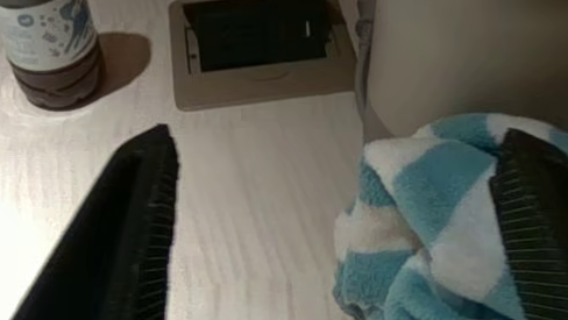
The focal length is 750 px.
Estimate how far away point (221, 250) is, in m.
0.458
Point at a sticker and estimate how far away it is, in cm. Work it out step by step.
Pixel: (48, 30)
Edge pixels: (4, 40), (91, 19)
Span in pixels = √((91 - 4)² + (40 - 19)²) = 89 px
True span ≈ 5.8 cm
Depth = focal length × true span / span in pixels = 750 × 5.8 / 89 = 48.9 cm
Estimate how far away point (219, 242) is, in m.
0.462
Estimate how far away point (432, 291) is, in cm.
34.2
